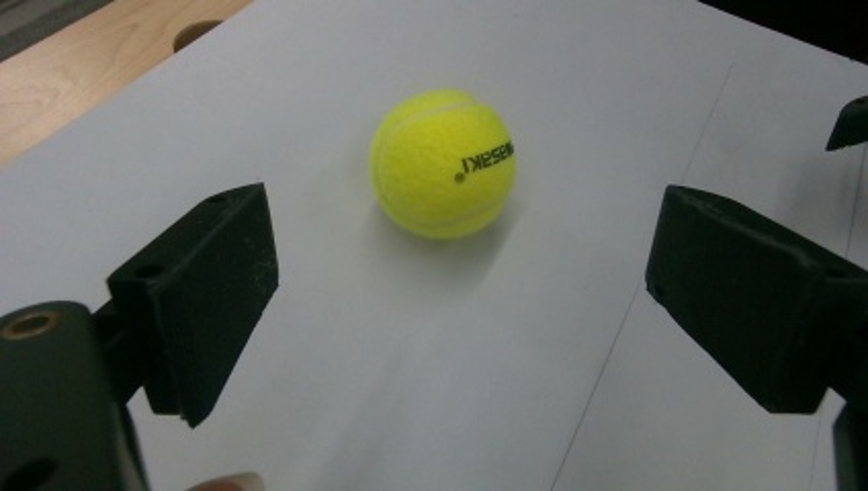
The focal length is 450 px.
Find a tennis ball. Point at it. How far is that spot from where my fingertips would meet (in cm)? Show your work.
Where the fingertips would meet: pixel (453, 226), depth ~ 10.8 cm
Tennis ball: pixel (441, 160), depth ~ 17.5 cm
Forward = object depth - fingertip depth = 17.5 - 10.8 = 6.7 cm
Right of the fingertips ~ -0.2 cm
Down from the fingertips ~ -2.9 cm
Straight-line distance = sqrt(forward**2 + right**2 + down**2) = sqrt(6.7**2 + (-0.2)**2 + (-2.9)**2) = 7.3 cm
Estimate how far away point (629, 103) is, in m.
0.287
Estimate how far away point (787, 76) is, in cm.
31.6
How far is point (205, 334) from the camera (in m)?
0.073
